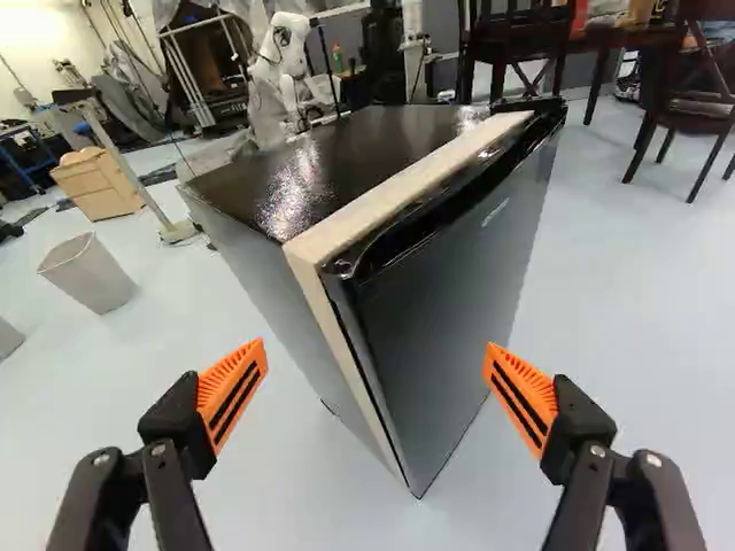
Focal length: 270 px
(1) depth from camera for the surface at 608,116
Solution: 258 cm
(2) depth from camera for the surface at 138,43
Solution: 574 cm
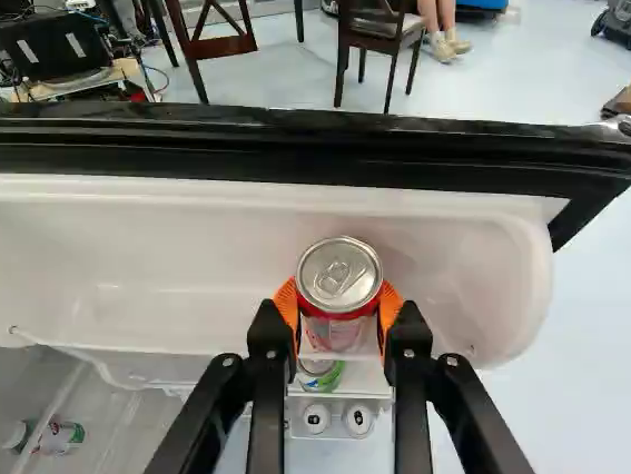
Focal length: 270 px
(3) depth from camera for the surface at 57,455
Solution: 47 cm
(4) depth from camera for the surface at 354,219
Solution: 17 cm
